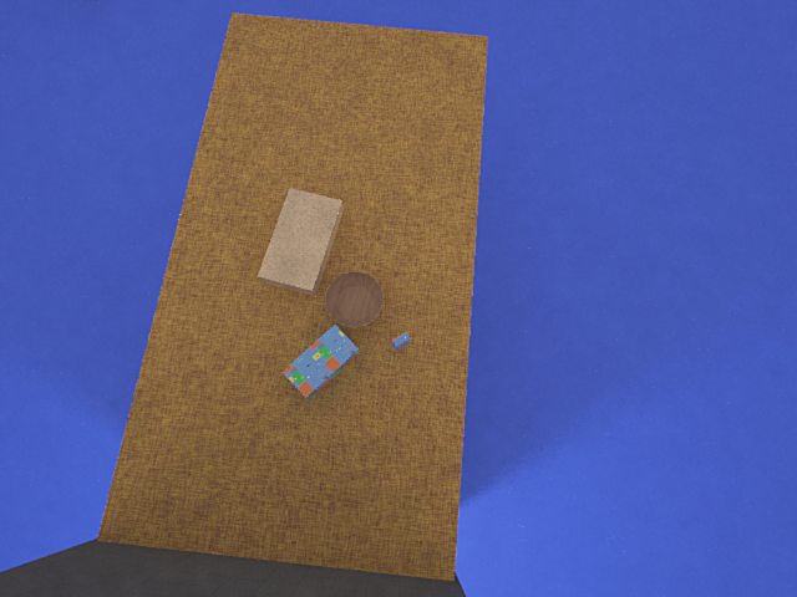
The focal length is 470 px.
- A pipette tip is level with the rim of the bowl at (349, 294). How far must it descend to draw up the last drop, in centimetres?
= 3.3
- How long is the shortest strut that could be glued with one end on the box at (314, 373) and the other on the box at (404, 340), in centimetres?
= 7.4
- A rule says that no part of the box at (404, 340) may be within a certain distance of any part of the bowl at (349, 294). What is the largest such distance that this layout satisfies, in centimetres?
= 6.3
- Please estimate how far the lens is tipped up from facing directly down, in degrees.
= 16
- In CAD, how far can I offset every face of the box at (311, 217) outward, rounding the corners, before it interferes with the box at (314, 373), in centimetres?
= 9.4
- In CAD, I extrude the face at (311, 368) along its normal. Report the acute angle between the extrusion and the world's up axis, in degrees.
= 0
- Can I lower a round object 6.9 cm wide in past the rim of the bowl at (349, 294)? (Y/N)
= Y
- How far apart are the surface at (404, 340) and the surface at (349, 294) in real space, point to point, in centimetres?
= 18.0
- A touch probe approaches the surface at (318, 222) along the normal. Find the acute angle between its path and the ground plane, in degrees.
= 90
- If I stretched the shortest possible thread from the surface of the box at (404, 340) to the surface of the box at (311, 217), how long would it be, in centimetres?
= 21.2
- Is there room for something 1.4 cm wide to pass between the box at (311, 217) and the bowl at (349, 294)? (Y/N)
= Y
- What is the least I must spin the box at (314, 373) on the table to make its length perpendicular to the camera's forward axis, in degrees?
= 44
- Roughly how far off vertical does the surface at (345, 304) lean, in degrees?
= 90
